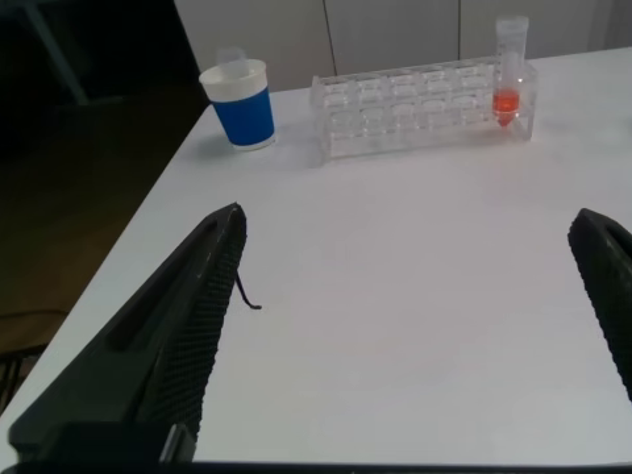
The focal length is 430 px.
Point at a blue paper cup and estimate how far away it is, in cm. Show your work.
Pixel: (238, 96)
Edges: (234, 80), (247, 150)
Size in the image = √((247 - 234)² + (150 - 80)²) = 71 px
Real size ≈ 8.6 cm
Distance from the camera = focal length × real size / size in the image = 430 × 8.6 / 71 = 52.1 cm
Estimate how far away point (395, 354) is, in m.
0.286
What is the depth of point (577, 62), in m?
0.613
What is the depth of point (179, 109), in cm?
278.7
